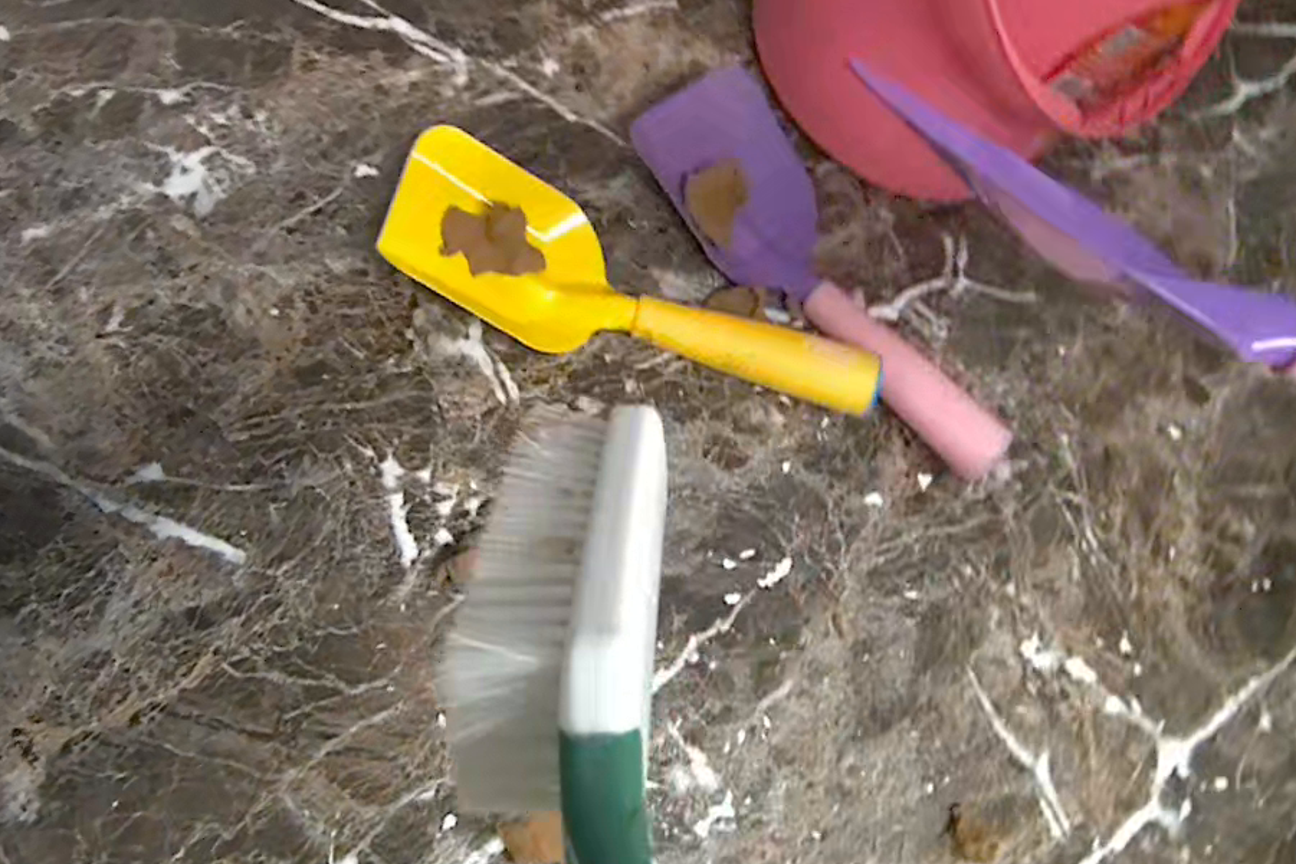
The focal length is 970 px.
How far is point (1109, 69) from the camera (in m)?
0.39
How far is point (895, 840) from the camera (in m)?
0.36
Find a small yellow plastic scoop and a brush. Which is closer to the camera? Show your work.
Small yellow plastic scoop: pixel (486, 230), depth ~ 37.4 cm
Brush: pixel (544, 673), depth ~ 12.8 cm
Compare the depths: 12.8 < 37.4
Closer: brush
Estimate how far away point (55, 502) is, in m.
0.31
